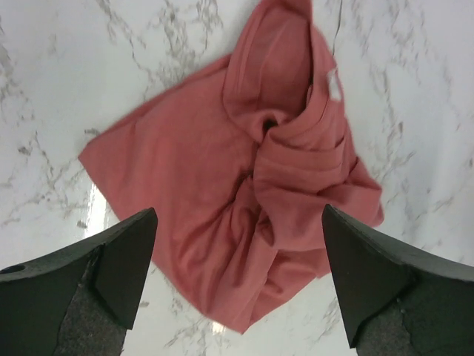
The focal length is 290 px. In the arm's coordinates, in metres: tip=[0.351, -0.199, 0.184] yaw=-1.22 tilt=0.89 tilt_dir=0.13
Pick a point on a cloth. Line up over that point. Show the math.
Cloth: at (222, 163)
Going straight down, the gripper lands at: (201, 195)
Gap right in the picture ~ 0.019 m
Gap up in the picture ~ 0.031 m
Picture right, in the arm's axes = (cos(yaw), sin(yaw)) = (cos(-1.22), sin(-1.22)) = (0.344, -0.939)
Picture up, in the arm's axes = (-sin(yaw), cos(yaw)) = (0.939, 0.344)
Move = gap right * picture right + gap up * picture up = 0.019 * (0.344, -0.939) + 0.031 * (0.939, 0.344) = (0.036, -0.007) m
New position = tip + move = (0.351, -0.199) + (0.036, -0.007) = (0.387, -0.206) m
Length of the move = sqrt(0.036**2 + (-0.007)**2) = 0.037 m
Lined up before the move (within 0.02 m)? 0.037 >= 0.02, so no
